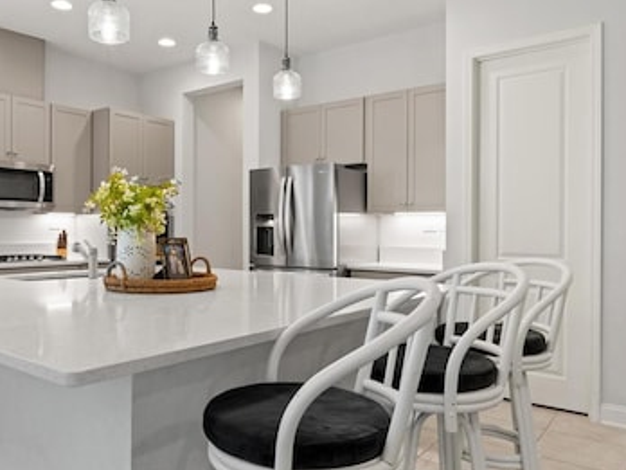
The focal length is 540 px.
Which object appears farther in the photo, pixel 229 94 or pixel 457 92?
pixel 229 94

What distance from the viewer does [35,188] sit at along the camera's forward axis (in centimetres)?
443

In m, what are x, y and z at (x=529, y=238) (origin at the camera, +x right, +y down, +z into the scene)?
(1.38, 0.02, 3.75)

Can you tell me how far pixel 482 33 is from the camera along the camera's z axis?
3.86 metres

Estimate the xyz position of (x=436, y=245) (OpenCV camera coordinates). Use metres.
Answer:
(1.01, 0.09, 4.77)

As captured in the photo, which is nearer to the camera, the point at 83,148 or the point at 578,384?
the point at 578,384

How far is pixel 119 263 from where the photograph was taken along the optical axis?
2165 mm

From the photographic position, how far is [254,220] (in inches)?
193

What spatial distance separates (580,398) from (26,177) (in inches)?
173

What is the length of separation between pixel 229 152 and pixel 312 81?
127 cm

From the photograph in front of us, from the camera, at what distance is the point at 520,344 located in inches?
72.0

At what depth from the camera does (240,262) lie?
5802 millimetres

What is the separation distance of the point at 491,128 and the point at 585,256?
1016 mm

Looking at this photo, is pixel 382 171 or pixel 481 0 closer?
pixel 481 0

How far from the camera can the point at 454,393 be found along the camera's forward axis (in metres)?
1.42

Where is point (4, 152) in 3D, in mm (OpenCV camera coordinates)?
(-2573, -692, 4248)

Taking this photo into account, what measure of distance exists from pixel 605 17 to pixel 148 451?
348cm

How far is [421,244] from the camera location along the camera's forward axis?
4.82 meters

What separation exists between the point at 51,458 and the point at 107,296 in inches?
24.2

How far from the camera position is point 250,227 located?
4.92 metres

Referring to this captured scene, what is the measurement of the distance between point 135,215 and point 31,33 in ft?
11.1

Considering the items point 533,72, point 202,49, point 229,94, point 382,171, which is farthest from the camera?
point 229,94

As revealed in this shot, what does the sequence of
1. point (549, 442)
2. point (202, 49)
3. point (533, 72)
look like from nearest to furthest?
point (202, 49) → point (549, 442) → point (533, 72)
